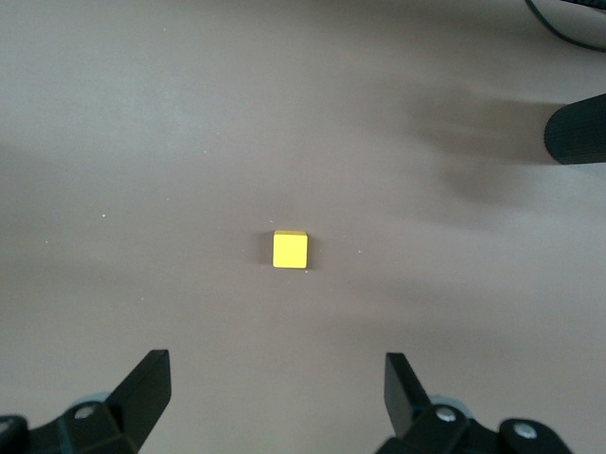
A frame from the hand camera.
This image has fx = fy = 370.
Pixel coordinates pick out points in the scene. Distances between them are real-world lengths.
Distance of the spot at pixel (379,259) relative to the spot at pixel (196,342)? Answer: Roughly 33.4 cm
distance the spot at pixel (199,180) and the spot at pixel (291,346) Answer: Roughly 31.3 cm
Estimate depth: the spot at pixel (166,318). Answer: Roughly 60.5 cm
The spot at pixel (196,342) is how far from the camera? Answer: Roughly 61.1 cm
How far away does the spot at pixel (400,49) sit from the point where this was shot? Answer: Roughly 56.0 cm
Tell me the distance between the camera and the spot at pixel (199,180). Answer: Roughly 57.7 cm
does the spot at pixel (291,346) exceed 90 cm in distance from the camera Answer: No
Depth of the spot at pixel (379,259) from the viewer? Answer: Roughly 60.0 cm
